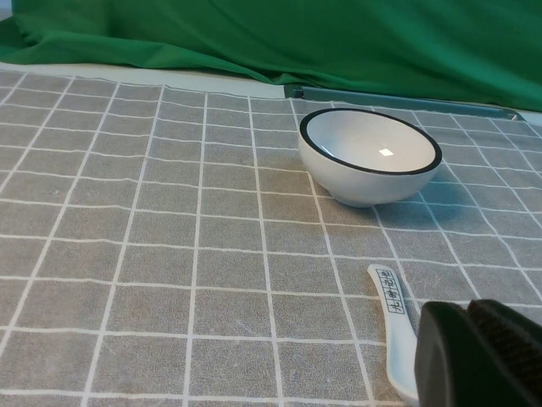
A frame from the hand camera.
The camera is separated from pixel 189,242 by 0.35 meters.
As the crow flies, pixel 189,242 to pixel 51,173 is 0.14 meters.
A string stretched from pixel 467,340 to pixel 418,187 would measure 0.31 meters.
